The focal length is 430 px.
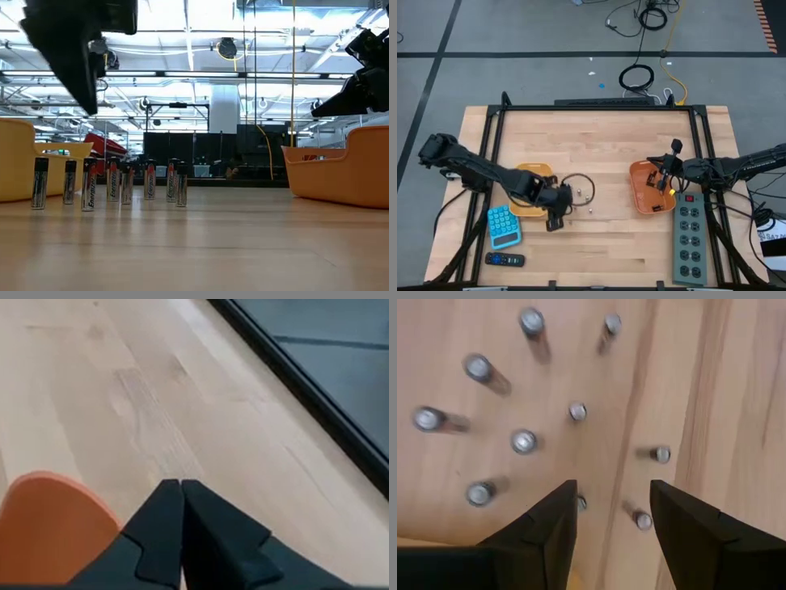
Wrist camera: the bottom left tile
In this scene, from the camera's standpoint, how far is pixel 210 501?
9.1cm

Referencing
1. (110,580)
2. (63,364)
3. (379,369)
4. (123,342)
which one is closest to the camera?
(110,580)

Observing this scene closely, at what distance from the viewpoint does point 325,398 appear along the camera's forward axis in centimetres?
43.7

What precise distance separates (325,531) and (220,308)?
315 mm

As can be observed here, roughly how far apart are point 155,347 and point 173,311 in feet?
0.298

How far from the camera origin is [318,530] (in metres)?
0.323

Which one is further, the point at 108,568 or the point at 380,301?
the point at 380,301

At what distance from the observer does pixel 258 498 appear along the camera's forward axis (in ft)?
1.060

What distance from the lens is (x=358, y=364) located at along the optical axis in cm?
257.2

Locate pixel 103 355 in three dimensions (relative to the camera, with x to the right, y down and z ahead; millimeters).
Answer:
(-82, -80, 379)

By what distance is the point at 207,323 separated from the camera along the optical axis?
1.637 ft

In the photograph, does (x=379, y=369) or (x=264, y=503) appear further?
(x=379, y=369)

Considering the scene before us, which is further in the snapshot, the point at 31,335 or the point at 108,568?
the point at 31,335

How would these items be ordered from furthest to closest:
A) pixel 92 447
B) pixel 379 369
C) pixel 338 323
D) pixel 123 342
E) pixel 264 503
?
pixel 338 323 → pixel 379 369 → pixel 123 342 → pixel 264 503 → pixel 92 447

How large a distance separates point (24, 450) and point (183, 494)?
0.206m

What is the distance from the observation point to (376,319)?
326.2cm

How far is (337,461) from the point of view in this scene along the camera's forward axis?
0.395 m

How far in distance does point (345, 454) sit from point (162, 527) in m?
0.359

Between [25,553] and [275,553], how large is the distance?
0.141 meters

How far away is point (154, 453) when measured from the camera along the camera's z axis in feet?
1.032

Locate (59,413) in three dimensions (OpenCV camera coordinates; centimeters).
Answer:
(-9.9, -2.3, 30.6)

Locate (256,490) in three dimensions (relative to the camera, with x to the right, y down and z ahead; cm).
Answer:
(4.4, 3.3, 32.8)

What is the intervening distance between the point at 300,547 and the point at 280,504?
35mm
